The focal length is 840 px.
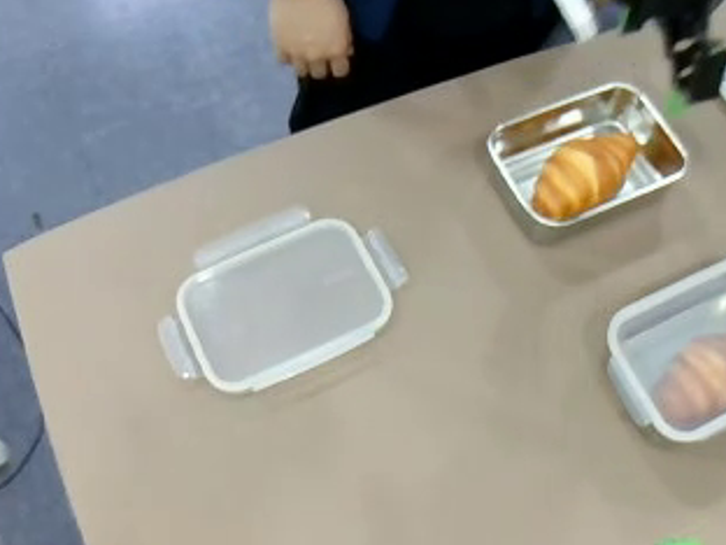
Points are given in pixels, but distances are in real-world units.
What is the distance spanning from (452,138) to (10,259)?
1.566 ft

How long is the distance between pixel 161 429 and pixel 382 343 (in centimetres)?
21.7

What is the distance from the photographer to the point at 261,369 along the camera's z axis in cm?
75.7

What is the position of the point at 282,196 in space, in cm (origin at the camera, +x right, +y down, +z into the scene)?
(-8.1, -7.7, 84.6)

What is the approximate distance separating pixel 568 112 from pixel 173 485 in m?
0.53

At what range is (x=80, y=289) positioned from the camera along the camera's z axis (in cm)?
80.5

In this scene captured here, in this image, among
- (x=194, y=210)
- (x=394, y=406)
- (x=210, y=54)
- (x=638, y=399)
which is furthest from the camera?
(x=210, y=54)

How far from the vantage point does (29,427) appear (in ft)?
5.52

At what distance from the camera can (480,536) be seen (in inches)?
27.10

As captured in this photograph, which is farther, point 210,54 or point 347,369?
point 210,54

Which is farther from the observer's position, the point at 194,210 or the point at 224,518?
the point at 194,210

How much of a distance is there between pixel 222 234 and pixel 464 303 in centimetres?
24.7

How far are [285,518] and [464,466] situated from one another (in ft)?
0.53

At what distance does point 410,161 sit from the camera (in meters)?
0.86

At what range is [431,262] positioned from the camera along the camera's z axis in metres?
0.81

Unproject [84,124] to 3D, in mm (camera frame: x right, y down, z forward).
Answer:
(-696, -375, 2022)

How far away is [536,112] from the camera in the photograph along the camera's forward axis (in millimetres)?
823

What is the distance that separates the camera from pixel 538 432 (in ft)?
2.39

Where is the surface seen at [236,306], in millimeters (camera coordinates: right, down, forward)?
(-119, 31, 786)

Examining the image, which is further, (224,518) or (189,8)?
(189,8)

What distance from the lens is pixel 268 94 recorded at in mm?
2036

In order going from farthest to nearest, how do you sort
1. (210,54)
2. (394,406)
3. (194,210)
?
(210,54) > (194,210) > (394,406)

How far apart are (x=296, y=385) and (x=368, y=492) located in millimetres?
118
